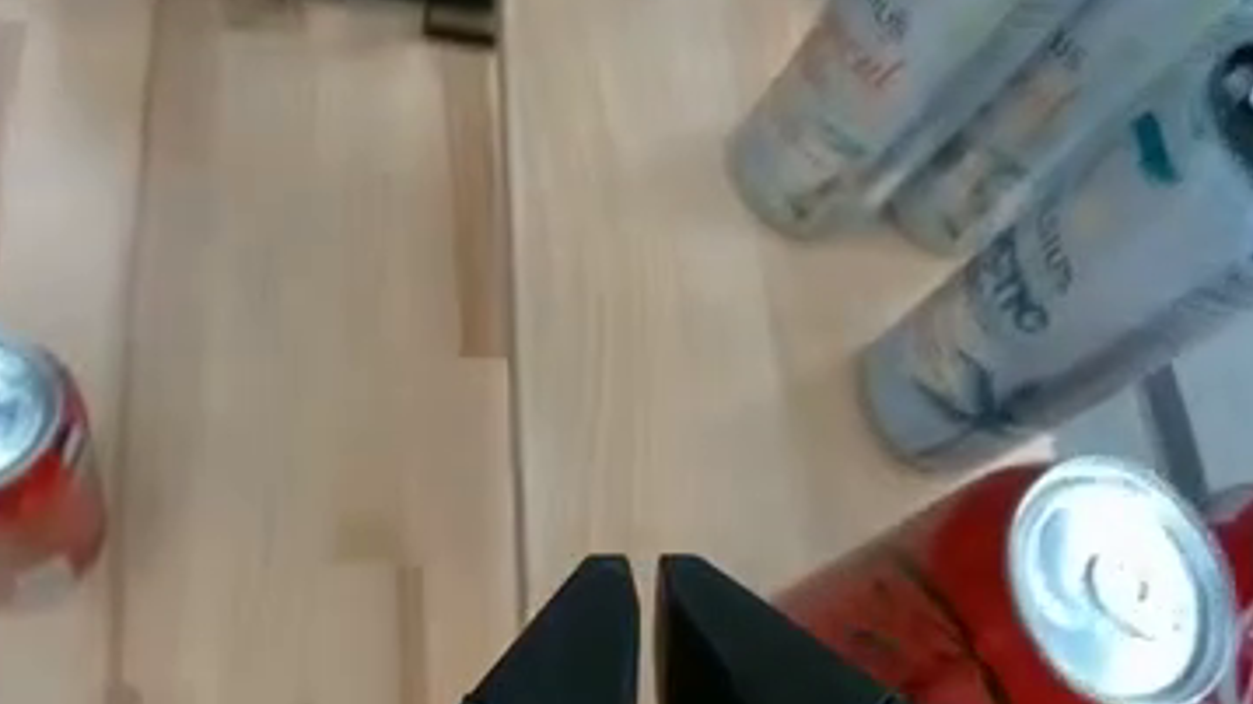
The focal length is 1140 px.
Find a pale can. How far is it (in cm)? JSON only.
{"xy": [1244, 183], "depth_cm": 24.8}
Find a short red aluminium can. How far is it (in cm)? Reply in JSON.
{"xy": [1034, 607], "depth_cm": 22.6}
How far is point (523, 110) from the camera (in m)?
0.394
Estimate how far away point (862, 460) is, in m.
0.376
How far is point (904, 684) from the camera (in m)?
0.258
